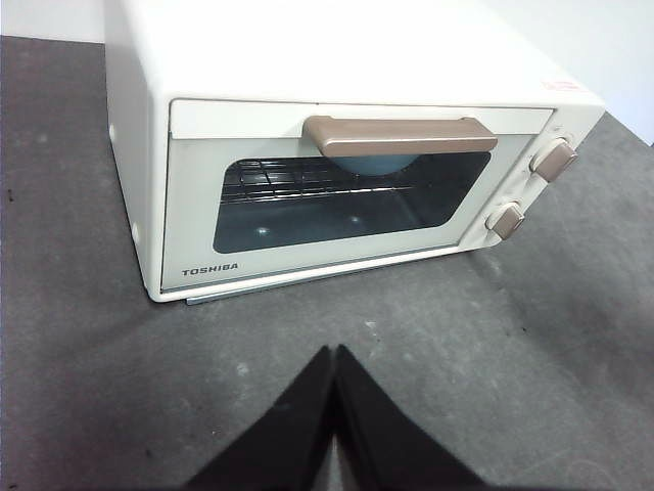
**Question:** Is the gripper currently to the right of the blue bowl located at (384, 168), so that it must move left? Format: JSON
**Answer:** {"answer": false}

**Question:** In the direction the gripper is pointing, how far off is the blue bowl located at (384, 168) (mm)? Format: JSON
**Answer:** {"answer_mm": 242}

